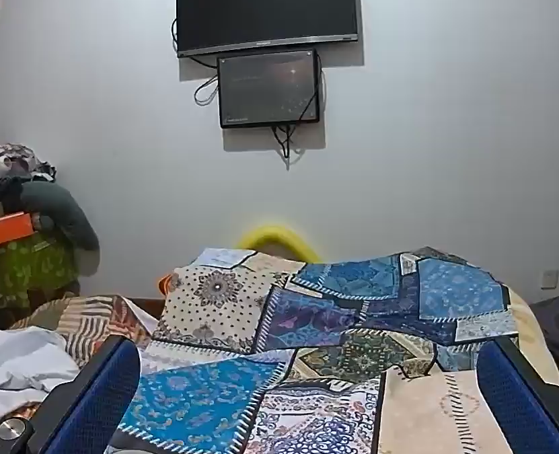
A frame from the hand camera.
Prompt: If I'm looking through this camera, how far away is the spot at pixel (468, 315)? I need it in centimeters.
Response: ~80.7 cm.

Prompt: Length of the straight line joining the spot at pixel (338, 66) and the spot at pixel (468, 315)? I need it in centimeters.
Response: ~113.0 cm.

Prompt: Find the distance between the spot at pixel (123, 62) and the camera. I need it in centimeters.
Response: ~169.5 cm.

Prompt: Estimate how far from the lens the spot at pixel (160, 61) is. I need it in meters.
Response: ~1.670 m.

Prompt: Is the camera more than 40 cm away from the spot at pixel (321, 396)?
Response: Yes.

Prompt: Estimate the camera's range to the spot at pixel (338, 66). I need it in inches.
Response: ~61.4 in.

